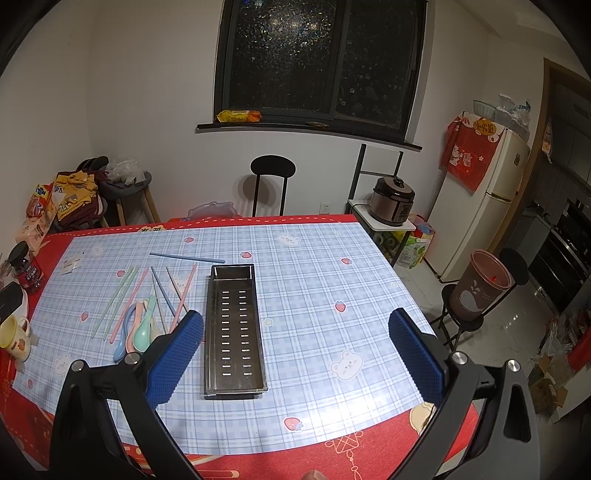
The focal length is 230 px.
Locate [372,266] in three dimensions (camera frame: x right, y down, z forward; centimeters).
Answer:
(22.1, 5.9, 60.6)

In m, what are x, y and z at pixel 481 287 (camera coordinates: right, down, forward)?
(0.790, 0.175, 0.704)

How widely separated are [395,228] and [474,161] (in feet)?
2.768

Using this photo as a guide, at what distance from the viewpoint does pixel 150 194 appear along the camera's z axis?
3.840 feet

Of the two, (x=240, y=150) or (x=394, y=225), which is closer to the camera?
(x=240, y=150)

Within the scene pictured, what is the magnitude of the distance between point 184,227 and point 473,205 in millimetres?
1793

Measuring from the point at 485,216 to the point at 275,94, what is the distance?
1689 millimetres

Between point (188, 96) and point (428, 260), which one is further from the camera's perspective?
point (428, 260)

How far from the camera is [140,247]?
556mm

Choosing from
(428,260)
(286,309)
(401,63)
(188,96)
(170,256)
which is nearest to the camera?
(286,309)

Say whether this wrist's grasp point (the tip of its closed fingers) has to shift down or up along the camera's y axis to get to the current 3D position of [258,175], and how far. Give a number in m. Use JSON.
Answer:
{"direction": "up", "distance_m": 0.428}

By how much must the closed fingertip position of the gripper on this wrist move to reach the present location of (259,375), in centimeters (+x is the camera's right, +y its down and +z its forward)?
(-6.1, 18.9, 21.6)

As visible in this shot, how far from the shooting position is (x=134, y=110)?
0.898m

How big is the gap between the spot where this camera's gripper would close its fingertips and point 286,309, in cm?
35.6

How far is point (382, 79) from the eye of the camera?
1.229 m

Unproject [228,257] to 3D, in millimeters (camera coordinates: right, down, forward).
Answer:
(-168, 32, 572)

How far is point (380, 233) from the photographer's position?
163.5 centimetres

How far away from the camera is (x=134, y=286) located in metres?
0.451

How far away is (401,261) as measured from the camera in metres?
1.777

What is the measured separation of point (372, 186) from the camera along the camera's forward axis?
1.628m

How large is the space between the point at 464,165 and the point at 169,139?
6.653 ft

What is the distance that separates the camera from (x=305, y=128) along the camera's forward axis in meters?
1.246

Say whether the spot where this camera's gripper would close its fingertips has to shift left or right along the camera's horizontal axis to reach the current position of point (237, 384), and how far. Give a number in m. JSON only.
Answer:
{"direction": "left", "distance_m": 0.096}

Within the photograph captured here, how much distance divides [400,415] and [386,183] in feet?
4.244

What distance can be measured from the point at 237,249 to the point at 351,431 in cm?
51.1

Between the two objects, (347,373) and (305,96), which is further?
(305,96)

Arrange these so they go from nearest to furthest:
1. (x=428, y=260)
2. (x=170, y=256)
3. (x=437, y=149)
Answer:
(x=170, y=256)
(x=437, y=149)
(x=428, y=260)
